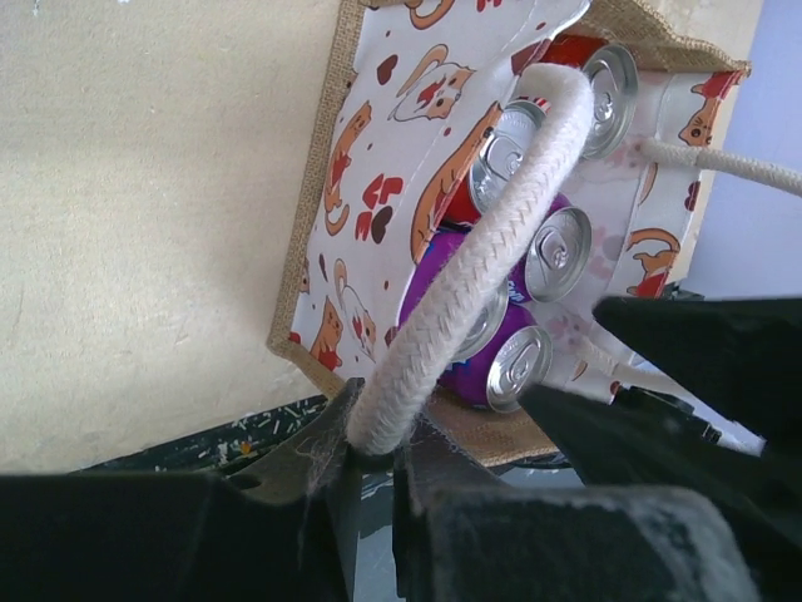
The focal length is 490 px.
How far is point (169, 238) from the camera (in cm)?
25.0
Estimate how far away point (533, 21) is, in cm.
17.0
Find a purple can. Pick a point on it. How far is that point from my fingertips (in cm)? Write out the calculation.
Where the fingertips would meet: pixel (380, 387), depth ≈ 14.8 cm
Purple can: pixel (514, 363), depth ≈ 26.9 cm
Forward = object depth - fingertip depth = 26.9 - 14.8 = 12.1 cm
Right of the fingertips ≈ 6.7 cm
Down from the fingertips ≈ 0.7 cm
Distance = √(forward² + right² + down²) = √(12.1² + 6.7² + 0.7²) = 13.8 cm
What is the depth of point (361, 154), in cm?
22.8
